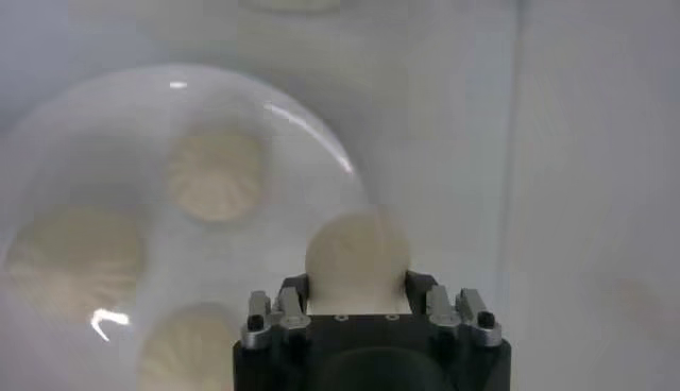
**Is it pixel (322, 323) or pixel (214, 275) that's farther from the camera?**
pixel (214, 275)

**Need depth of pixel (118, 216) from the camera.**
0.281 meters

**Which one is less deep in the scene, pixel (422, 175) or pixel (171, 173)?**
pixel (171, 173)

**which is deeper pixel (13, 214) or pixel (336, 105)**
pixel (336, 105)

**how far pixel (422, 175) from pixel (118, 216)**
0.294 meters

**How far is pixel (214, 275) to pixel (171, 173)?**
0.095 meters

